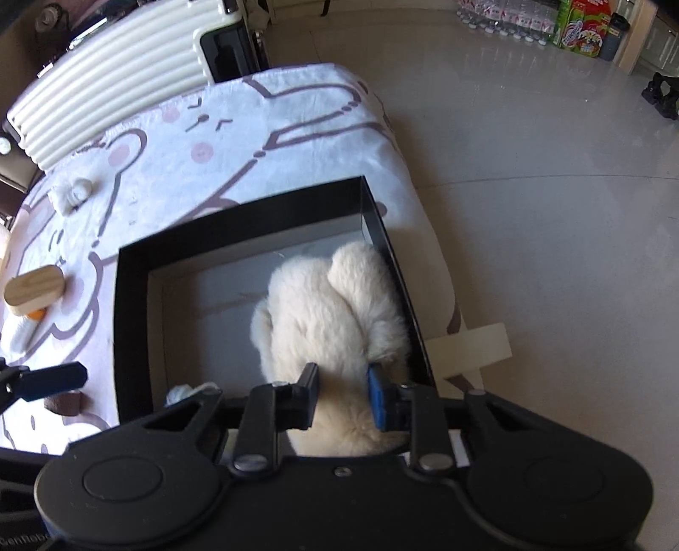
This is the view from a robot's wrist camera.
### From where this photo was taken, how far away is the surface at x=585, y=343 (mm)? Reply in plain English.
The z-distance from the camera to the surface at x=585, y=343 is 388 millimeters.

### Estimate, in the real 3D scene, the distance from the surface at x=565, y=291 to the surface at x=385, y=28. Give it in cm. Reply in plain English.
Taking depth into account, the surface at x=565, y=291 and the surface at x=385, y=28 are 99.1 centimeters apart.

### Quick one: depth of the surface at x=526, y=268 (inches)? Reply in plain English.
The range from the camera to the surface at x=526, y=268 is 17.2 inches.

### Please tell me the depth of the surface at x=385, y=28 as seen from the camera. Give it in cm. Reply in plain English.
Looking through the camera, the surface at x=385, y=28 is about 78.0 centimeters away.

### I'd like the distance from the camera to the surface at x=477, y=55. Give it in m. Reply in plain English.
The surface at x=477, y=55 lies at roughly 0.698 meters from the camera.

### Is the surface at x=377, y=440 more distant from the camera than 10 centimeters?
Yes.

